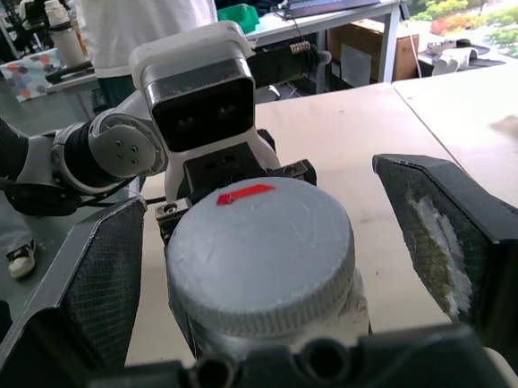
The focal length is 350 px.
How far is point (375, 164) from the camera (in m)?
0.097
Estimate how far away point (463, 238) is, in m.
0.064
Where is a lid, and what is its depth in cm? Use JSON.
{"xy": [260, 257], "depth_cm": 8.0}
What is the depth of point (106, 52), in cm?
98.2
